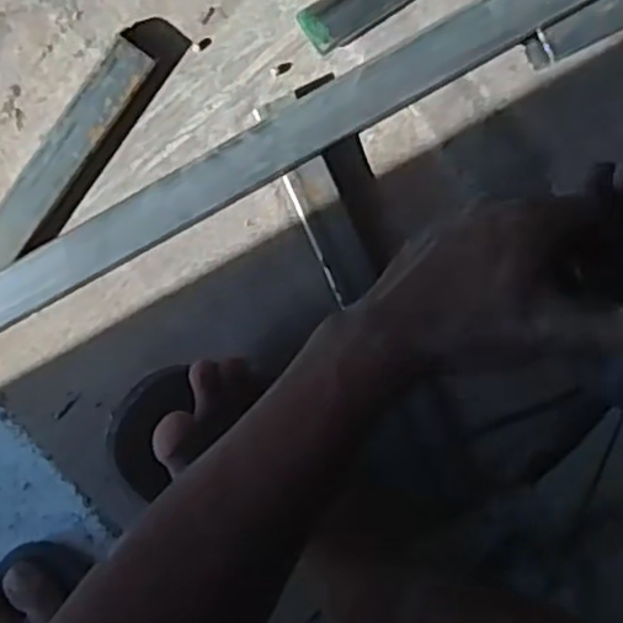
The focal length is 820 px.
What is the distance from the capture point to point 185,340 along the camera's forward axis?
59.7 cm

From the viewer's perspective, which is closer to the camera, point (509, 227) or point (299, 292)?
point (509, 227)

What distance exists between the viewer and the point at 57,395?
2.004 feet

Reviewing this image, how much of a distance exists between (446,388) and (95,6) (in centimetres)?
37.4

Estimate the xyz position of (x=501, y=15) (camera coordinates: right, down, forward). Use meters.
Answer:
(0.112, -0.176, 0.498)

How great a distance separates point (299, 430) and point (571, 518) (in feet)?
1.124

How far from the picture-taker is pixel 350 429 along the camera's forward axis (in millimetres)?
382

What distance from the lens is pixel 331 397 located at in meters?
0.378

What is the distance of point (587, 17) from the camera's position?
22.49 inches

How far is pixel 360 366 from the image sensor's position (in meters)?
0.380

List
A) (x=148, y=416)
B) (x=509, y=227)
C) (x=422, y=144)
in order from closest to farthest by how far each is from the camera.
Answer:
1. (x=509, y=227)
2. (x=148, y=416)
3. (x=422, y=144)

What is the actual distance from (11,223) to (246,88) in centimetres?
19.7

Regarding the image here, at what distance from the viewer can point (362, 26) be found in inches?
22.60

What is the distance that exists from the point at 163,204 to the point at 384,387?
0.206 m

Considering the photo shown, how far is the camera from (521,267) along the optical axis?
388mm

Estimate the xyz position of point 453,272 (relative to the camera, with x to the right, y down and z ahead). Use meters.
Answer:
(0.066, -0.019, 0.396)

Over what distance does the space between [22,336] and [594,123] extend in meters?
0.437

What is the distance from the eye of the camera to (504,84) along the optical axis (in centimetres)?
59.2

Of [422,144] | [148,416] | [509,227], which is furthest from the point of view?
[422,144]

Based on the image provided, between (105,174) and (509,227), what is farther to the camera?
(105,174)

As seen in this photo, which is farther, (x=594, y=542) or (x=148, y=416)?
(x=594, y=542)

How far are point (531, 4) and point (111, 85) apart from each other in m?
0.283

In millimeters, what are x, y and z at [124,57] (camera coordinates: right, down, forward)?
(-132, -180, 569)
